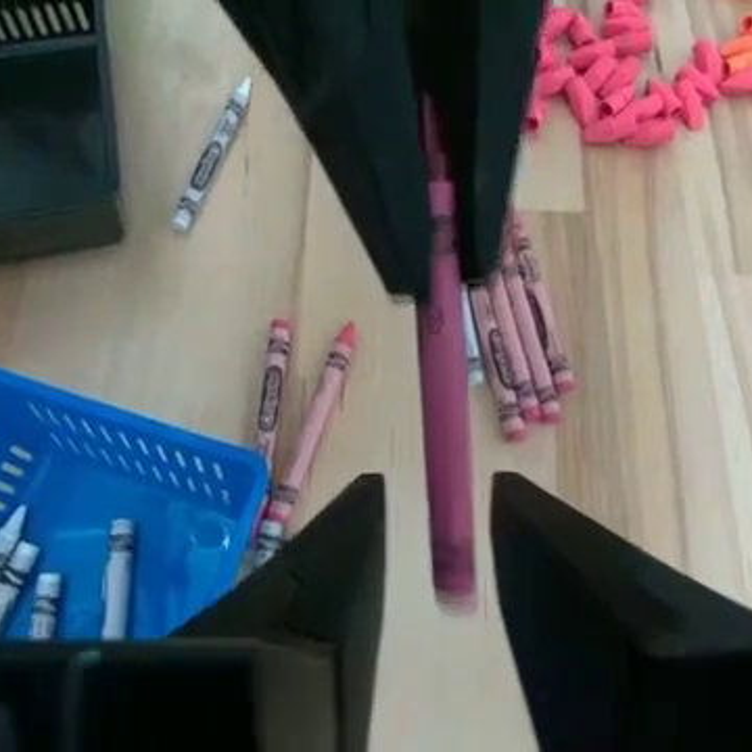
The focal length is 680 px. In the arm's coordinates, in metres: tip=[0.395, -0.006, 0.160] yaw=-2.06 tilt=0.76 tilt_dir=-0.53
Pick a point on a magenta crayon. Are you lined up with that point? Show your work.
Magenta crayon: at (443, 377)
Spot straight below the gripper: (432, 518)
Gap right in the picture ≈ 0.001 m
Gap up in the picture ≈ 0.021 m
Picture right, in the arm's axes = (cos(yaw), sin(yaw)) = (cos(-2.06), sin(-2.06)) = (-0.470, -0.883)
Picture up, in the arm's axes = (-sin(yaw), cos(yaw)) = (0.883, -0.470)
Move = gap right × picture right + gap up × picture up = 0.001 × (-0.470, -0.883) + 0.021 × (0.883, -0.470) = (0.018, -0.011) m
New position = tip + move = (0.395, -0.006) + (0.018, -0.011) = (0.413, -0.017) m
Length of the move = √(0.018² + (-0.011)²) = 0.021 m
Lined up (within 0.02 m)? 0.021 ≥ 0.02, so no
